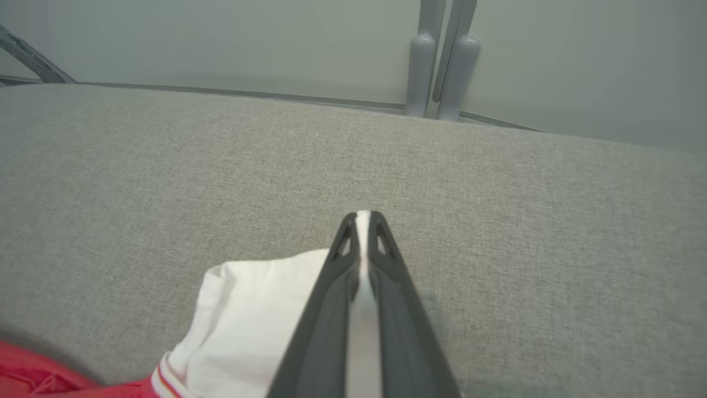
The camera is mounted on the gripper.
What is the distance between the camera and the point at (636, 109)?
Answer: 16.8 inches.
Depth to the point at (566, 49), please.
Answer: 15.0 inches.
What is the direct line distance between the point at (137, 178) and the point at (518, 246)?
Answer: 11.0 inches.
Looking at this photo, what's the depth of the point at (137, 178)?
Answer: 8.3 inches.
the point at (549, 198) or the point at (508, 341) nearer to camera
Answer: The point at (508, 341).
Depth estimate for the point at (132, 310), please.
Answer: 6.5 inches.
